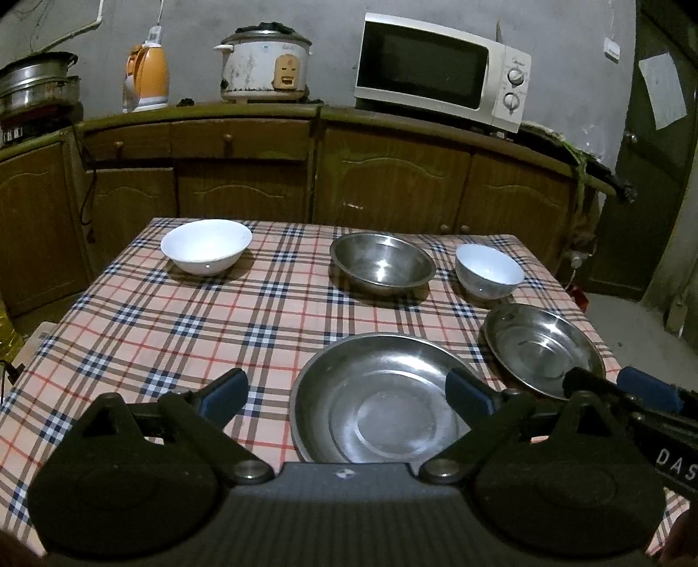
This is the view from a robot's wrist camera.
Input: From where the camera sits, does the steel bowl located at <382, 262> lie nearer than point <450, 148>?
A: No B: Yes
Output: B
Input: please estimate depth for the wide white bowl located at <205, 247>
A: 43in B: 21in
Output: B
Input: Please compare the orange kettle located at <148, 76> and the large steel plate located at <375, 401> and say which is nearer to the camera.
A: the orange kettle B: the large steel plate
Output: B
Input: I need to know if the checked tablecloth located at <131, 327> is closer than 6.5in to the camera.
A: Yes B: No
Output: B
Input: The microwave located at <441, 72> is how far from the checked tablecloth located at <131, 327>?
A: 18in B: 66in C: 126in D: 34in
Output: D
